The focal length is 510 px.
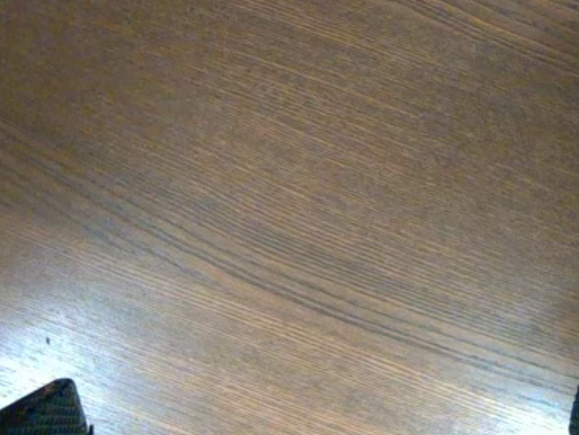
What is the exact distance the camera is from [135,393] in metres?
0.316

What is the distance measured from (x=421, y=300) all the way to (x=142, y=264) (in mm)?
158

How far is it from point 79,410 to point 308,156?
0.619 ft

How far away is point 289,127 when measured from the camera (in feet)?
0.871

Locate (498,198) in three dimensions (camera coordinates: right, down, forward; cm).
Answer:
(10.8, -1.0, 25.5)

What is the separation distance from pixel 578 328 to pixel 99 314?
10.68 inches

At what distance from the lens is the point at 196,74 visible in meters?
0.268

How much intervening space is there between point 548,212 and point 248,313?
171 mm

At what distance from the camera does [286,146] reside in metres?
0.268

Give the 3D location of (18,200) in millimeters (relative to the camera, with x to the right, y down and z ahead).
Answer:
(-152, -10, 300)

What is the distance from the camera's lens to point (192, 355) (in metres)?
0.304

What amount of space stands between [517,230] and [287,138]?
129mm

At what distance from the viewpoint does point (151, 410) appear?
0.317m

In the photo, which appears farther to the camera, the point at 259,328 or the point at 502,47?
the point at 259,328

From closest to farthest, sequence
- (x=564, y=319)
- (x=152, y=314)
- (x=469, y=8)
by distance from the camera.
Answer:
(x=469, y=8) → (x=564, y=319) → (x=152, y=314)

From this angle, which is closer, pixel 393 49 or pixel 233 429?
pixel 393 49

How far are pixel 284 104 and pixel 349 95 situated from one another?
3.3cm

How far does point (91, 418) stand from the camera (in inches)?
12.79

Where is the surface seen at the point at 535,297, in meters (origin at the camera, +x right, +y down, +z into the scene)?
(0.133, 0.043, 0.263)

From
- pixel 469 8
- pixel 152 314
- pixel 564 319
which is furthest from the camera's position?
pixel 152 314

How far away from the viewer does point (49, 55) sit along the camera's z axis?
0.279 m

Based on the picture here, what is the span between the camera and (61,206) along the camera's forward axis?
297mm

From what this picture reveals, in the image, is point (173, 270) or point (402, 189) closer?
point (402, 189)
